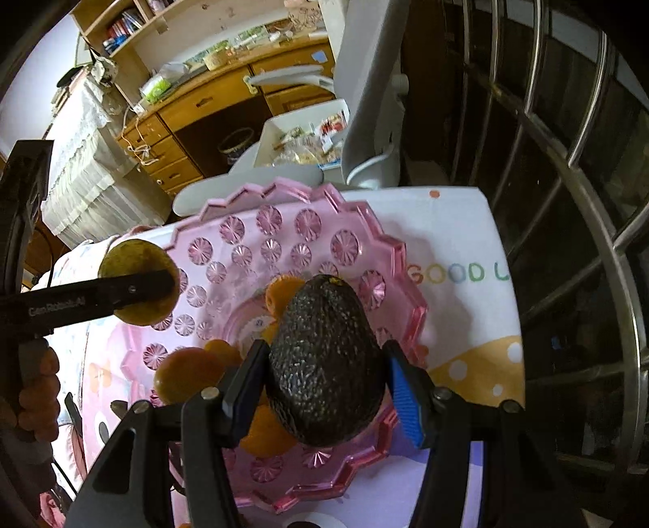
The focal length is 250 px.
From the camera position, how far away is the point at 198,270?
0.247 m

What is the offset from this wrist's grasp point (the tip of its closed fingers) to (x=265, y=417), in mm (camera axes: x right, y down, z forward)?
(-40, 52, 10)

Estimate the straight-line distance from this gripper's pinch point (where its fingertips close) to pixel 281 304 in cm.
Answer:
8.1

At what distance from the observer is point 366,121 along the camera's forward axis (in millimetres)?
292

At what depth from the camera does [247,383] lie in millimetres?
81

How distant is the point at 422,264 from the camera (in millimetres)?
227

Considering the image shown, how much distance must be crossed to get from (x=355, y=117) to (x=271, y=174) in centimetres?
14.1

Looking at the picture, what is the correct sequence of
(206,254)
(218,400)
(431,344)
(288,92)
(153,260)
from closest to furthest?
(218,400)
(153,260)
(431,344)
(206,254)
(288,92)

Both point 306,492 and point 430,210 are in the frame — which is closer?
point 306,492

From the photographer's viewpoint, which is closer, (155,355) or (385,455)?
(385,455)

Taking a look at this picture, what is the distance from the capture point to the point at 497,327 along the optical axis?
18.3cm

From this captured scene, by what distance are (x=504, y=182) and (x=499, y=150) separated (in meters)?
0.063

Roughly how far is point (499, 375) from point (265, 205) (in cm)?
27.0

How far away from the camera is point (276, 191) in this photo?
0.219 m

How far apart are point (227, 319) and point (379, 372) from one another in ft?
0.658

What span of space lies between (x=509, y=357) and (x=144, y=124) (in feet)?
4.685

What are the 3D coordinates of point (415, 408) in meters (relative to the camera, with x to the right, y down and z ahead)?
(0.029, 0.042, 0.069)

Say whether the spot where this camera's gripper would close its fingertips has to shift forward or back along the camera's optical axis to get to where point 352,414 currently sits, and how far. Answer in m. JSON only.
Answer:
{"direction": "back", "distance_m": 0.047}

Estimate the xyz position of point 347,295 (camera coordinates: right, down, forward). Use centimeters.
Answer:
(1.0, 0.7, 11.0)

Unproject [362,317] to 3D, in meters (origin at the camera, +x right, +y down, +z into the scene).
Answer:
(0.016, 0.016, 0.105)

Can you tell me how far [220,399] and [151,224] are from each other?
1.700 m

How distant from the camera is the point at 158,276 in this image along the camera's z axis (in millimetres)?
142

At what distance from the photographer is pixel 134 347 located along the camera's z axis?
0.630 feet

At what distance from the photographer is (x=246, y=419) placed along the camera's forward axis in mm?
74

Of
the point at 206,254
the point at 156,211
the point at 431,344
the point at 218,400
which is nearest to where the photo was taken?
the point at 218,400

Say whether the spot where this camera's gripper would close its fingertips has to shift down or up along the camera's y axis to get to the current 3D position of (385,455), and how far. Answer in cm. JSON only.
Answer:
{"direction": "down", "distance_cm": 6.1}

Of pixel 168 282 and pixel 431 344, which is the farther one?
pixel 431 344
